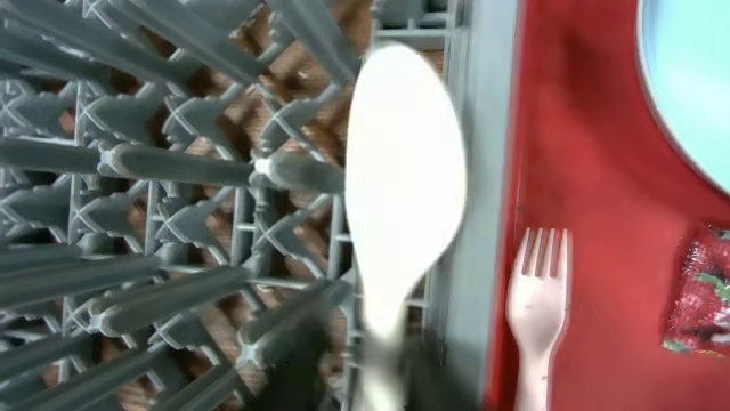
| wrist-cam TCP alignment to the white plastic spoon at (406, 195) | Right 1 cm, up 4 cm |
